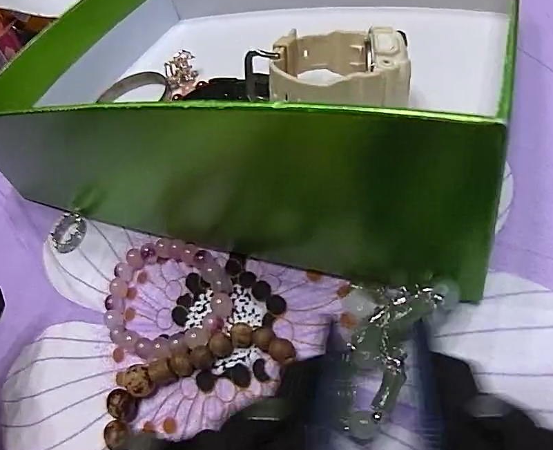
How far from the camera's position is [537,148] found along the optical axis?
152mm

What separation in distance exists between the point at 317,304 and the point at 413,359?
0.133ft

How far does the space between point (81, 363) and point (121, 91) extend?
195 millimetres

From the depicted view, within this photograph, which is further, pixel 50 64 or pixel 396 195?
pixel 50 64

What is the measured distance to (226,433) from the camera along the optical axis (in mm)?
77

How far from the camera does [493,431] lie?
6.7 centimetres

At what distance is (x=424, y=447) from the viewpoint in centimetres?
10.3

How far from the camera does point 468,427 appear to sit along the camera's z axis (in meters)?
0.07

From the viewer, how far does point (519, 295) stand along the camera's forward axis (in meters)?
0.12

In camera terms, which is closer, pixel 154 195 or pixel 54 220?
pixel 154 195

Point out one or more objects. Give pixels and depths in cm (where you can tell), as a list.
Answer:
- beige watch (342, 62): 19.6 cm
- brown bead bracelet (192, 363)
- pale green jade bracelet (384, 356)
- silver ring (68, 233)
- green box (273, 176): 11.0 cm
- pink bead bracelet (163, 301)

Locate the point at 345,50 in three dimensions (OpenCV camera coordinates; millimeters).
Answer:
(31, -84, 192)

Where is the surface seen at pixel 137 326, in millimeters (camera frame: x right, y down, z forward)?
(-56, 39, 158)

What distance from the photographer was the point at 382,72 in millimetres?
147

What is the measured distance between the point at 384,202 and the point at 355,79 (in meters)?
0.07

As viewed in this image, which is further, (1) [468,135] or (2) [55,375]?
(2) [55,375]

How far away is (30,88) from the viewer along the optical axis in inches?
9.36

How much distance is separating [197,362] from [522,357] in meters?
0.10
